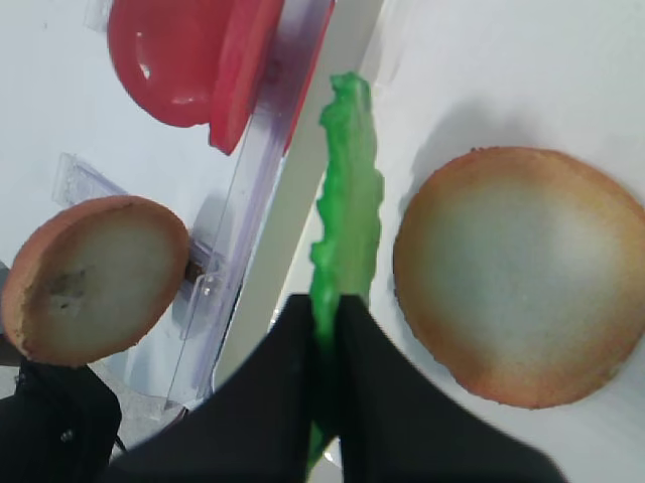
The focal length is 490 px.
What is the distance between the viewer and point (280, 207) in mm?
238

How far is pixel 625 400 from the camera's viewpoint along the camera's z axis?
183 mm

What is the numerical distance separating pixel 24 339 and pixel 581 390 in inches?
9.12

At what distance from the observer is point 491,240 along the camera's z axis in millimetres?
186

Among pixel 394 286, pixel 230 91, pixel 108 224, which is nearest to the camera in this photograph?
pixel 230 91

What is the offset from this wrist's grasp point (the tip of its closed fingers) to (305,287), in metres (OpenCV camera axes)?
(-0.010, 0.007, 0.137)

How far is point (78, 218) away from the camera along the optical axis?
0.23 meters

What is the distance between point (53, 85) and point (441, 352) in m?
0.34

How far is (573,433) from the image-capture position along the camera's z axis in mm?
193

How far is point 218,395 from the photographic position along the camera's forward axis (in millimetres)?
74

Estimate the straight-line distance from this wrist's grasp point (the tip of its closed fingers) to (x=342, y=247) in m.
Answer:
0.02

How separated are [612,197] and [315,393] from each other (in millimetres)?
123

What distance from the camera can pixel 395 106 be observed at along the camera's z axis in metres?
0.22

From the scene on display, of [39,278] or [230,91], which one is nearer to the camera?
[230,91]

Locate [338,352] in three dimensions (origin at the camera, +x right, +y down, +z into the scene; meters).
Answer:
(0.003, 0.027, 0.103)

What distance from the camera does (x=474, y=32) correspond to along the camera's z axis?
0.667ft

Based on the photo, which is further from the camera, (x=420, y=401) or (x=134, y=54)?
(x=134, y=54)

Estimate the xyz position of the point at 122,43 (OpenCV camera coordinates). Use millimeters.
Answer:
(-79, -71, 194)

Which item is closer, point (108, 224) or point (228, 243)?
point (108, 224)

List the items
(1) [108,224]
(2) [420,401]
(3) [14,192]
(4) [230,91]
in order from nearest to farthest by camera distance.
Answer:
1. (2) [420,401]
2. (4) [230,91]
3. (1) [108,224]
4. (3) [14,192]

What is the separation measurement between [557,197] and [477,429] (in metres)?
0.13

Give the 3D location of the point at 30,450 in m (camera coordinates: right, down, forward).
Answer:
(-0.211, 0.160, 0.354)

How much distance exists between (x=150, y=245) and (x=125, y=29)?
0.11 metres

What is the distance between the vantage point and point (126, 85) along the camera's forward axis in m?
0.20

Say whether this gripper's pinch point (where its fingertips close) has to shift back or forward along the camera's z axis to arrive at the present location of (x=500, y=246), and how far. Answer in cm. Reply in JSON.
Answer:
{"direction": "forward", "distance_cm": 6.1}

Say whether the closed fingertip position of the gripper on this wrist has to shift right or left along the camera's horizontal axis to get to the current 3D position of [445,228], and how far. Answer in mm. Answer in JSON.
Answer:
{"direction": "right", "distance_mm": 48}

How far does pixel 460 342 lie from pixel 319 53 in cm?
13.4
